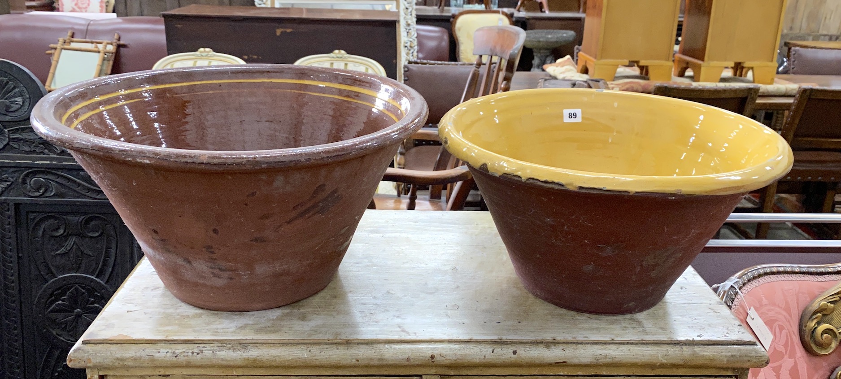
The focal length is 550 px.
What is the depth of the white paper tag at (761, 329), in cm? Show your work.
Edge pixels: (747, 310), (770, 345)
True span ≈ 6.7 cm
Apparent span = √((770 - 747)² + (345 - 310)²) = 42 px
Distance from the camera = focal length · true span / apparent span = 550 · 6.7 / 42 = 87.7 cm
